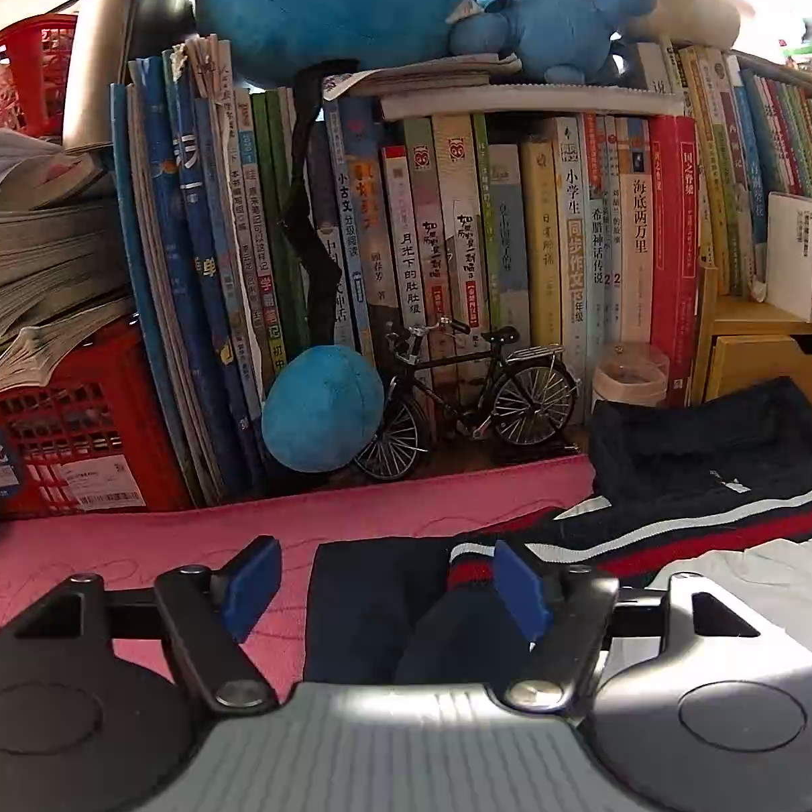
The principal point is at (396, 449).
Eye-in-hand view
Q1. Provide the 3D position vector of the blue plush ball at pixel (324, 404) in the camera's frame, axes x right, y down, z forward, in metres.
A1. [-0.036, -0.012, 0.271]

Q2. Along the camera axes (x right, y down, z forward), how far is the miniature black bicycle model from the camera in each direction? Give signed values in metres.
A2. [0.093, -0.021, 0.331]

